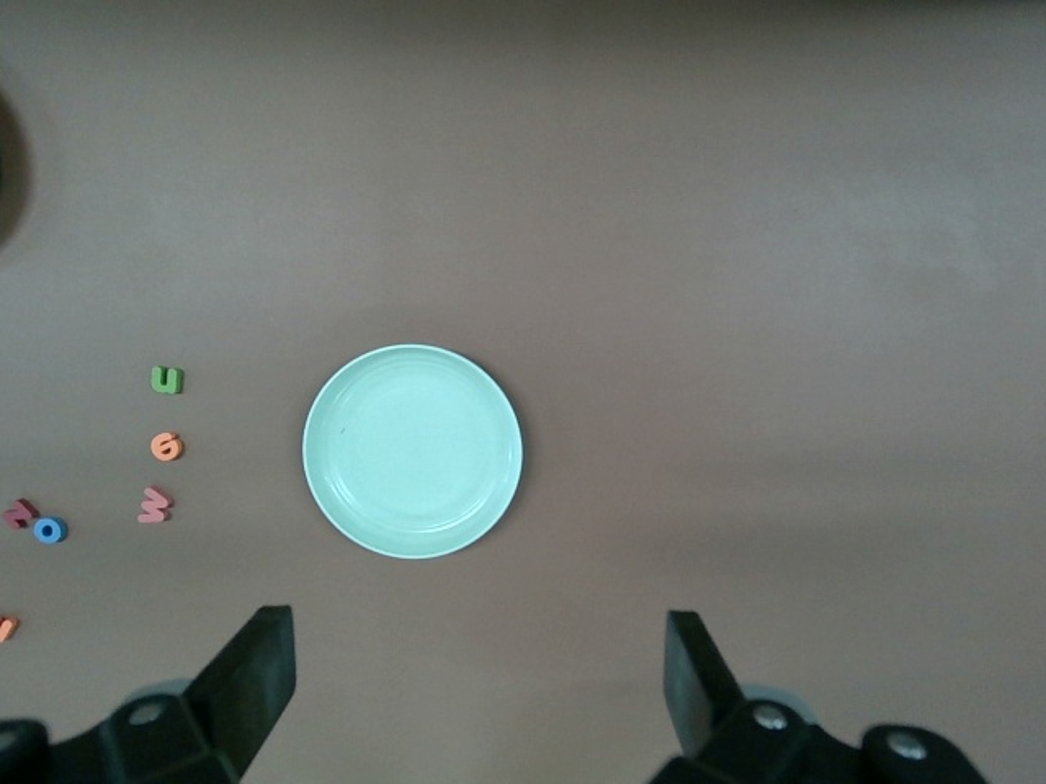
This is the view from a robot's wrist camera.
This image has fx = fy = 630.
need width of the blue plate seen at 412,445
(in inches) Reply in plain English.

roughly 7.9 inches

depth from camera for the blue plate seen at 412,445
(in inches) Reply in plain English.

Estimated at 23.3 inches.

